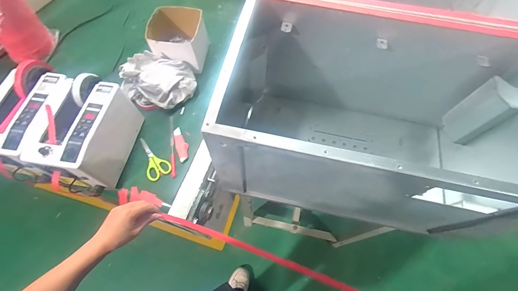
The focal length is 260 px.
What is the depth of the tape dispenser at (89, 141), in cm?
61.8
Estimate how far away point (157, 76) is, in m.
0.67
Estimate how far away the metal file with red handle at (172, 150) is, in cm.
68.0
